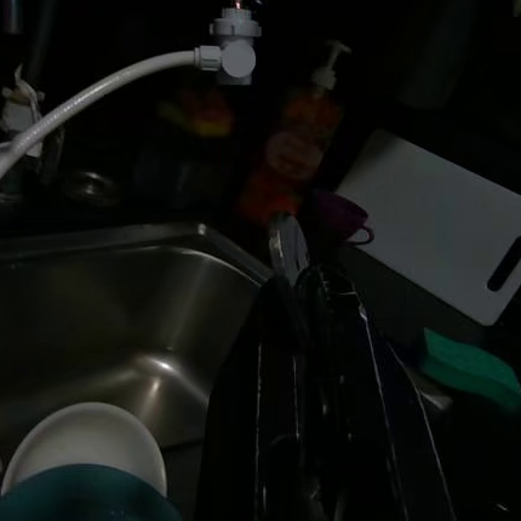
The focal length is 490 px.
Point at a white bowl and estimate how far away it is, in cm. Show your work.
Position in the image: (93, 433)
Edge pixels: (19, 447), (159, 449)
Span in pixels = sqrt((159 - 19)**2 + (449 - 447)**2) = 140 px
Real span ~ 13.0 cm
Depth = focal length * real span / span in pixels = 490 * 13.0 / 140 = 45.5 cm
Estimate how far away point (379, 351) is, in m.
0.076
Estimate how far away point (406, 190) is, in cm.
80.1
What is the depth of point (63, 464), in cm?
44.8
